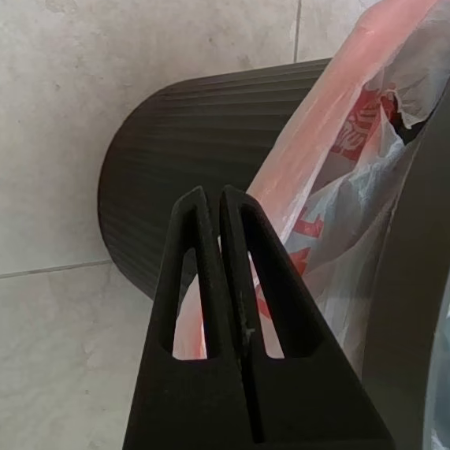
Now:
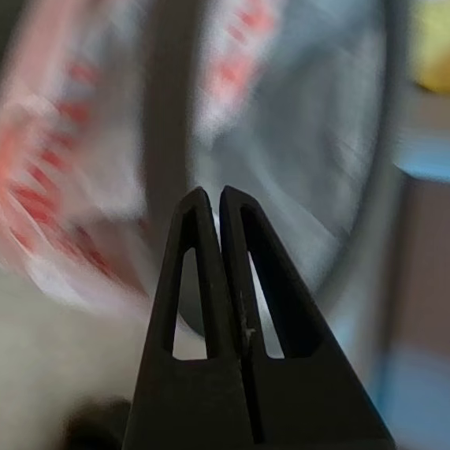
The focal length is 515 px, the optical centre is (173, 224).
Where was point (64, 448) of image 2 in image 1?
out of view
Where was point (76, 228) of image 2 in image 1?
hidden
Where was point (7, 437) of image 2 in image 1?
out of view
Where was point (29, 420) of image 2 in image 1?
out of view
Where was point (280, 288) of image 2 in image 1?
on the gripper
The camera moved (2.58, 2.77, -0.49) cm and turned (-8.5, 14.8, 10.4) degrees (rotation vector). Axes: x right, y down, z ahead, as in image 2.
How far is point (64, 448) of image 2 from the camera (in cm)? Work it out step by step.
In image 1: out of view, so can't triangulate
Depth: about 56.9 cm
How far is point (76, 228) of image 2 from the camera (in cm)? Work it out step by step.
In image 1: hidden, so can't triangulate
Depth: about 19.5 cm
